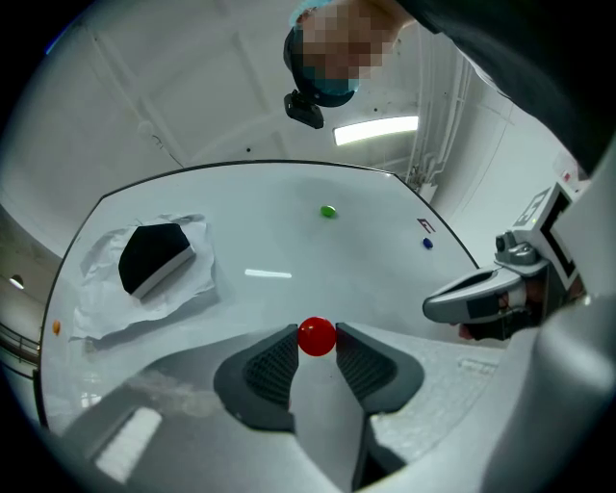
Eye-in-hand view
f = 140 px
How much larger is the depth of the surface at 408,279 than that of the small red magnet seen at 316,337? (Unit: cm) Just the number.

12.8

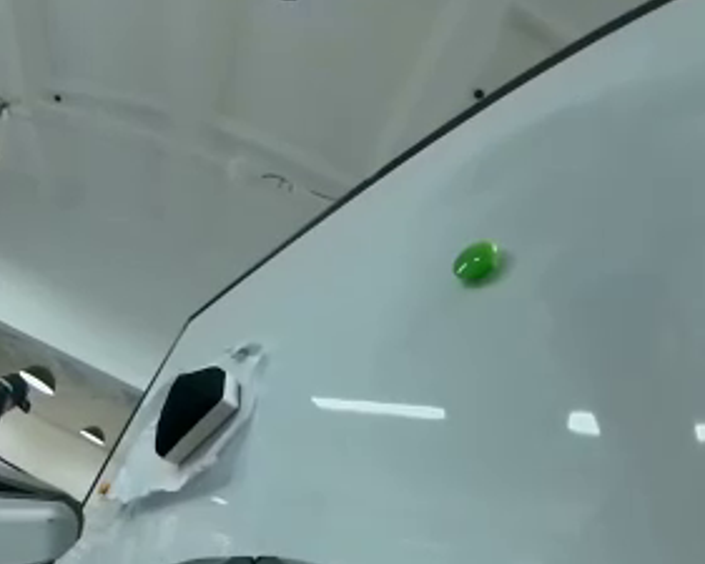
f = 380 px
How much larger is the depth of the surface at 99,104 than that of the green magnet seen at 475,264? (Unit: cm) Just the number.

242.2

